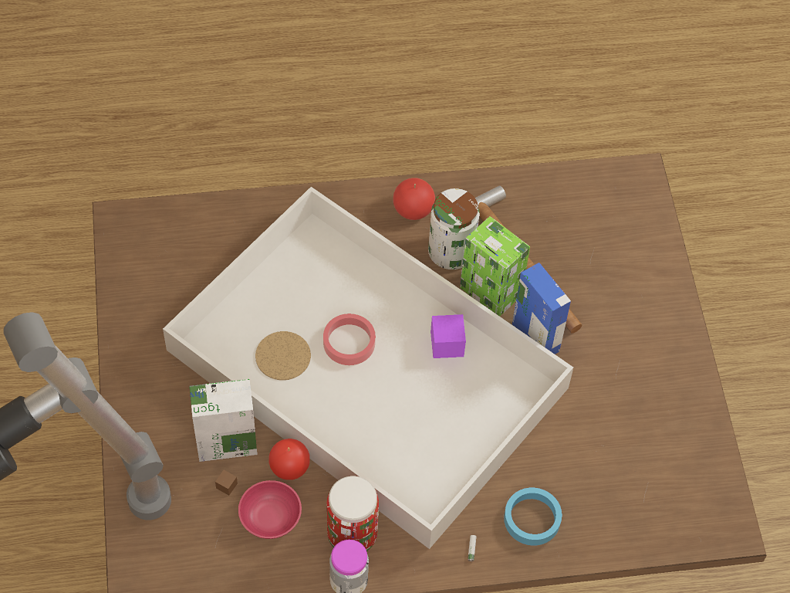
### Quick one: depth of the jar seen at (352, 512)?
A. 2.65 metres
B. 1.60 metres
A. 2.65 metres

### Report the depth value at the block seen at (447, 336).
A. 6.11 metres
B. 0.67 metres
C. 2.93 metres
D. 1.40 metres
C. 2.93 metres

### Give me the depth of the surface at (556, 326).
A. 2.89 metres
B. 5.66 metres
C. 11.07 metres
D. 21.67 metres
A. 2.89 metres

### I wonder if the box seen at (223, 419) is further away from the camera than the surface at (366, 171).
A. No
B. Yes
A. No

### From this vantage point, how far off is the surface at (745, 274)?
A. 3.95 metres
B. 0.84 metres
C. 8.59 metres
D. 1.82 metres
A. 3.95 metres

### Out of the surface at (545, 588) and the surface at (420, 570), which one is the farther away?
A. the surface at (545, 588)
B. the surface at (420, 570)
A. the surface at (545, 588)

### How far is the surface at (666, 106) from me, looking through this camera?
A. 41.58 metres
B. 19.39 metres
C. 9.04 metres
D. 4.22 metres
D. 4.22 metres

### If you measured straight from the jar seen at (352, 512) to the block seen at (447, 336) with a ruler, what would you get?
A. 0.42 metres
B. 0.20 metres
A. 0.42 metres

